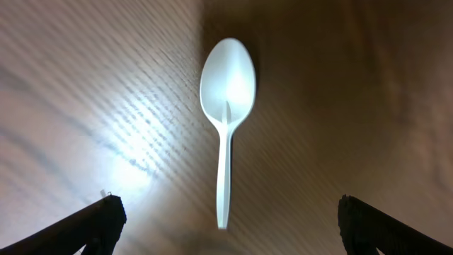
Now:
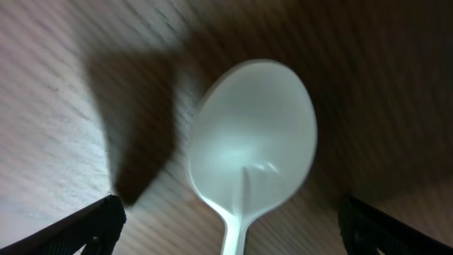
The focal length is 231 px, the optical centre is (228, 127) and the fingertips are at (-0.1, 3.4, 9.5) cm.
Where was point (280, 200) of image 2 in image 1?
[245, 115]
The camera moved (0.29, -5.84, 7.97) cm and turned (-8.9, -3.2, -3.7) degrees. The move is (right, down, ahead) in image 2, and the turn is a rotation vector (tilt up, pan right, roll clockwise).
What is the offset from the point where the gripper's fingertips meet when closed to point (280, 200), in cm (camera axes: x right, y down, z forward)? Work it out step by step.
In image 1: (245, 115)
Lens distortion: small
With the camera's turn undone = (245, 115) rotated by (8.9, 3.2, 3.7) degrees = (260, 80)
Shift in y = 80 - 200 = -120 px
Pixels from centre = 80 - 127 = -47 px
Depth = (focal length * move down - pixels from centre * move ahead) / shift = (231 * (-5.84) - (-47) * 7.97) / (-120) = (-1349.04 - (-374.59)) / (-120) = -974.45 / (-120) = 8.1 cm
Right of the camera = (x - centre x) * depth / focal length = (280 - 228) * 8.1 / 231 = 1.8 cm
Down from the camera = (y - centre y) * depth / focal length = (200 - 127) * 8.1 / 231 = 2.6 cm
From the fingertips = (right, down, depth) - fingertips = (1.8, 2.6, 8.1) - (-0.1, 3.4, 9.5) = (1.9, -0.8, -1.4) cm
If I closed now, would that point be between the fingertips? maybe
